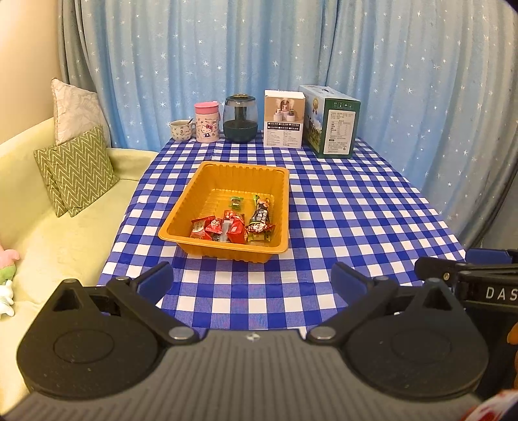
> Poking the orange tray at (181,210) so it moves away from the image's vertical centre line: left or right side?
right
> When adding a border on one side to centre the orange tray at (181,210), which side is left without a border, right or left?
right
